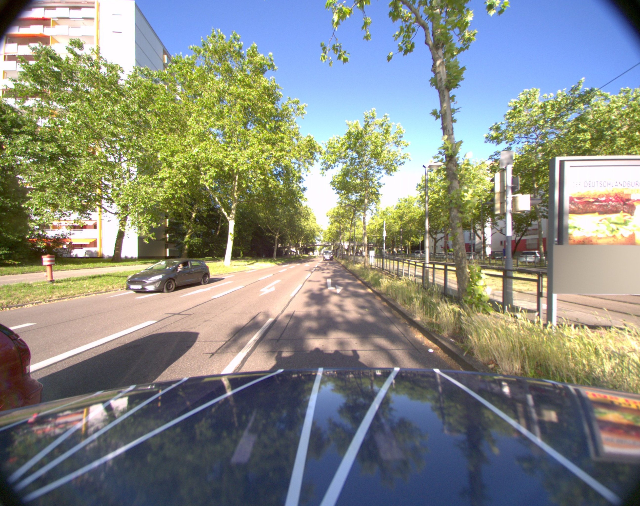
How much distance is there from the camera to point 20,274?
12506mm

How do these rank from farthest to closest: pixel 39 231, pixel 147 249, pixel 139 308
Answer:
pixel 147 249
pixel 39 231
pixel 139 308

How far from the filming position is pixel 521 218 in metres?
5.40

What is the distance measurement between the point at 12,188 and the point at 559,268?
2541cm

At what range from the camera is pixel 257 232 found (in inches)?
2124

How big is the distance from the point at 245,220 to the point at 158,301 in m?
40.6

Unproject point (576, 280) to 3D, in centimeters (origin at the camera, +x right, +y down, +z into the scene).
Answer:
(362, 35, 319)

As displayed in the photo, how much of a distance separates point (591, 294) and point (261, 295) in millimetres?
9019

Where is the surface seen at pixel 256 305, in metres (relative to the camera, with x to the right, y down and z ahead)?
(-2.19, 1.68, 7.58)

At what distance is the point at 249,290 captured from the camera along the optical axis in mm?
11035

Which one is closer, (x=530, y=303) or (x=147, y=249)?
(x=530, y=303)

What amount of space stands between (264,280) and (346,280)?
5.58m

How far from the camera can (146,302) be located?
8.43m

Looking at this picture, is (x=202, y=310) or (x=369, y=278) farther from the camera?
(x=369, y=278)

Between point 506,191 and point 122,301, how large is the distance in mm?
13147

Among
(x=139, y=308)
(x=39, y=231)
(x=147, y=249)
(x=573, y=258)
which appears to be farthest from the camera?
(x=147, y=249)

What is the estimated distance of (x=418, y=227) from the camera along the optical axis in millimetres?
46051

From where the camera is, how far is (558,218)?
3.20m

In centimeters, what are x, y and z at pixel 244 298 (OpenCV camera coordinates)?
(-303, 170, 883)

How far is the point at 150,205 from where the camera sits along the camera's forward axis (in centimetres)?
1586

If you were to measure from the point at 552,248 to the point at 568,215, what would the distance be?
48cm

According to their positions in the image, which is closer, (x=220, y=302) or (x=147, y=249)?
(x=220, y=302)

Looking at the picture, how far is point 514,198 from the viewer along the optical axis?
5.43 metres
